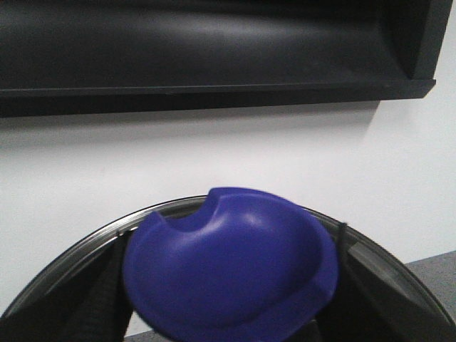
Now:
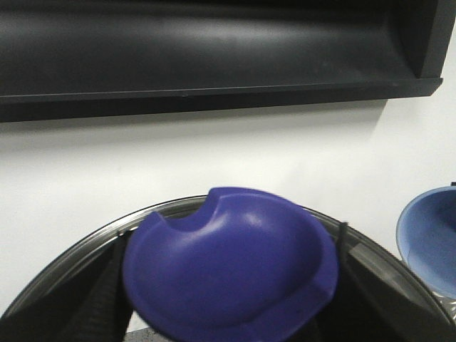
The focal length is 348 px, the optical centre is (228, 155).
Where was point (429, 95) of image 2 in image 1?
[422, 97]
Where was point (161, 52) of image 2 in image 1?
[146, 47]
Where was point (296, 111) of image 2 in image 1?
[287, 112]
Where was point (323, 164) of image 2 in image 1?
[314, 167]
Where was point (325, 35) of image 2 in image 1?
[317, 34]
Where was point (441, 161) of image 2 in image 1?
[433, 165]
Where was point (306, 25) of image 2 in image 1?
[297, 23]
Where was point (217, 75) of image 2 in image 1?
[205, 72]
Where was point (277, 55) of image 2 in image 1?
[267, 53]
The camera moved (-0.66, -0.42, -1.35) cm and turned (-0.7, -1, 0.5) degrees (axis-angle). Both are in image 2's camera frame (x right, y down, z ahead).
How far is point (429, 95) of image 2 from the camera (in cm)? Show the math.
In image 1: (422, 97)
Lens distortion: small
Corrected for the turn = (422, 97) rotated by (0.7, 1, -0.5) degrees = (430, 90)
Shift in y = 90 - 95 = -5 px, too small to triangulate
Depth: about 44.8 cm
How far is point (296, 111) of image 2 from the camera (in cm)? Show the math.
In image 1: (287, 112)
Lens distortion: small
Corrected for the turn = (287, 112) rotated by (0.7, 1, -0.5) degrees = (293, 107)
Shift in y = 107 - 111 = -4 px, too small to triangulate
Depth: about 46.1 cm
